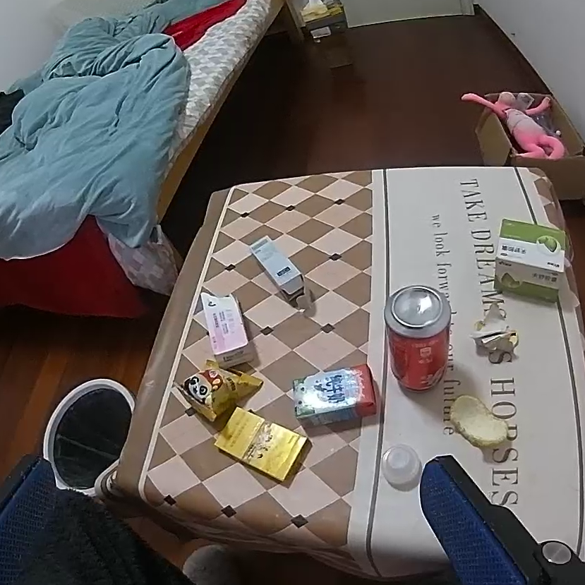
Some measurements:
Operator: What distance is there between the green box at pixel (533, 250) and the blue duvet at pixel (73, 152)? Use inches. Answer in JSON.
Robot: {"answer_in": 40.6}
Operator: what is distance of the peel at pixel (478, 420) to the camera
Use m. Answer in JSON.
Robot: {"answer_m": 0.426}
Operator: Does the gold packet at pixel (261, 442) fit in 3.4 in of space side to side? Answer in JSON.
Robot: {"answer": true}
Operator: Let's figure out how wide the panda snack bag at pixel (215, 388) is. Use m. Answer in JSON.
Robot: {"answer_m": 0.070}
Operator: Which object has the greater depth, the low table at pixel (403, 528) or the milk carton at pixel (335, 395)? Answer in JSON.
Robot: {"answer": "milk carton"}
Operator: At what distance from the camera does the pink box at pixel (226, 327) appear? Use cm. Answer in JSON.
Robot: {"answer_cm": 59.7}
